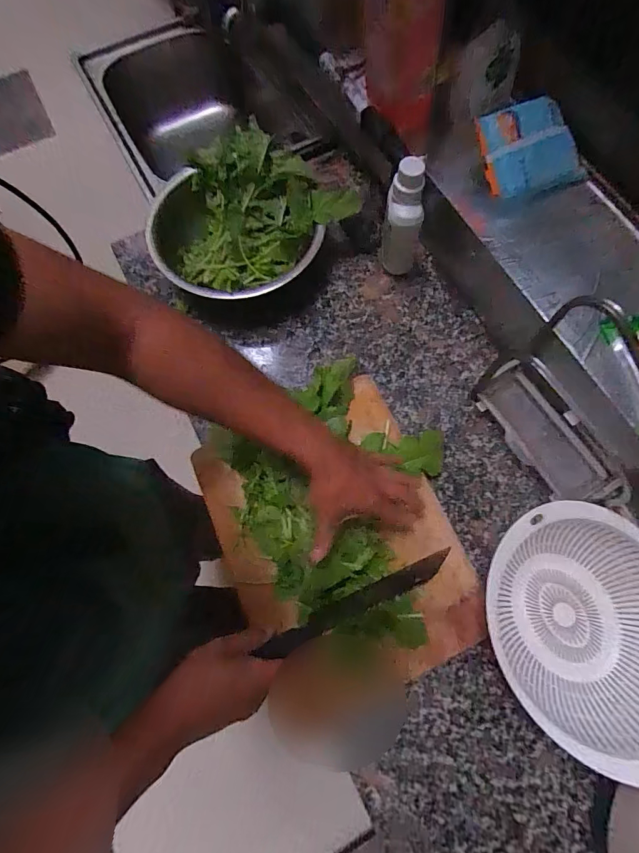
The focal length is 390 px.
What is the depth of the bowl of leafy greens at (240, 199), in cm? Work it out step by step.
Edges: (300, 157), (174, 285)
True span: about 30.2 cm
Apparent span = sqrt((300 - 174)^2 + (285 - 157)^2) = 180 px
Depth = focal length * true span / apparent span = 390 * 30.2 / 180 = 65.4 cm
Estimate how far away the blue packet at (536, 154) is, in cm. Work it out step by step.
Edges: (482, 163), (571, 134)
True span: about 12.9 cm
Apparent span = sqrt((571 - 482)^2 + (163 - 134)^2) = 94 px
Depth = focal length * true span / apparent span = 390 * 12.9 / 94 = 53.5 cm
